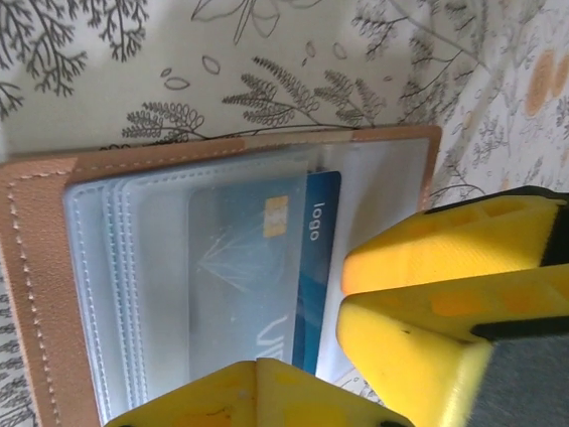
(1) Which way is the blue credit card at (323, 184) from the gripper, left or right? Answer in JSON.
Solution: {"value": "right"}
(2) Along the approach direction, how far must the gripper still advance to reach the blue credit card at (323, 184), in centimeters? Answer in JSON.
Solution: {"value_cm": 4.7}
